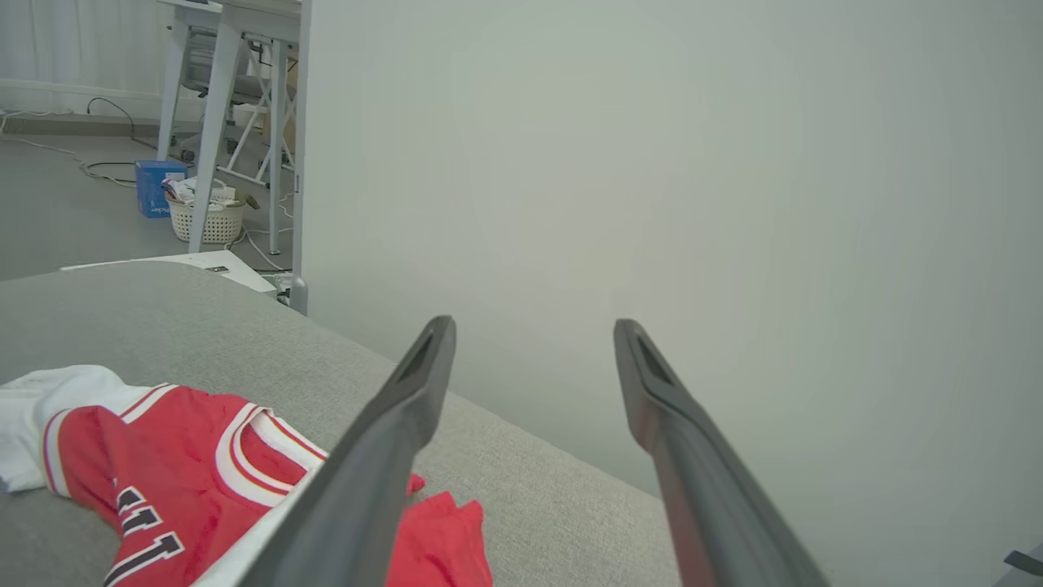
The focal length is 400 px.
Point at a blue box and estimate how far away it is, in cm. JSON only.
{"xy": [153, 172], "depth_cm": 141.1}
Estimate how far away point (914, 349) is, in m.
0.411
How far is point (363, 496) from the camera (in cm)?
6.6
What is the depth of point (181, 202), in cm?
129.8
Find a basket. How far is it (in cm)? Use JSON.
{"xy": [222, 227], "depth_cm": 137.3}
